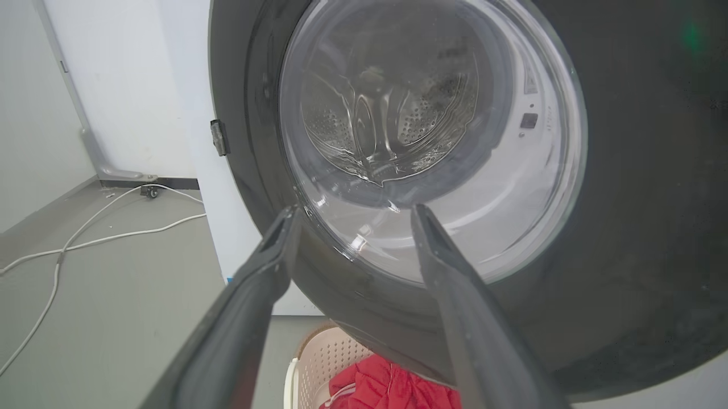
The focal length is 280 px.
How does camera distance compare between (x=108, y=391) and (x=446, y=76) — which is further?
(x=108, y=391)

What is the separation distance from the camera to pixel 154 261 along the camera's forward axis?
796mm

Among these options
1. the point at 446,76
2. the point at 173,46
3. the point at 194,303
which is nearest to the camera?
the point at 173,46

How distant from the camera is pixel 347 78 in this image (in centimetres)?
40.8

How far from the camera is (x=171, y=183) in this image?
1115mm

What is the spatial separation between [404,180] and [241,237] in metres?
0.311

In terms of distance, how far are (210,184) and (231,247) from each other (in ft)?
0.447

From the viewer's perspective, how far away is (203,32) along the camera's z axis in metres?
0.329

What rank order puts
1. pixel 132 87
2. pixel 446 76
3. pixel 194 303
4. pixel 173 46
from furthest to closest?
pixel 132 87
pixel 194 303
pixel 446 76
pixel 173 46

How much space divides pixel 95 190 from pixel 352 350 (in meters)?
1.206

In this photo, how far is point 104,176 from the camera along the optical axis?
105.1 cm

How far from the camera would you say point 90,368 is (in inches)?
20.89

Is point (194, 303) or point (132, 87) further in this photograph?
point (132, 87)

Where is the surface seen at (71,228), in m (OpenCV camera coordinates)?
(-0.967, 0.107, 0.887)

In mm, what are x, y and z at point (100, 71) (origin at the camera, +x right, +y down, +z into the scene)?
(-852, -412, 871)

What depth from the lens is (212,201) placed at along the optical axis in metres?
0.465

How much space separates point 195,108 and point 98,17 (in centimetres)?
81.3

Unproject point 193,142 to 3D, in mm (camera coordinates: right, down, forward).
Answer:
(-248, -80, 408)

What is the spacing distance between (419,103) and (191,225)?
87.7 cm

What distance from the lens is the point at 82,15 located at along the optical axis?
0.780m

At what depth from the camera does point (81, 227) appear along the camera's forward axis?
35.27 inches

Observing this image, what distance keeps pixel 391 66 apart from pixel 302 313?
1.750 ft

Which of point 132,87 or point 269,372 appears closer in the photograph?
point 269,372
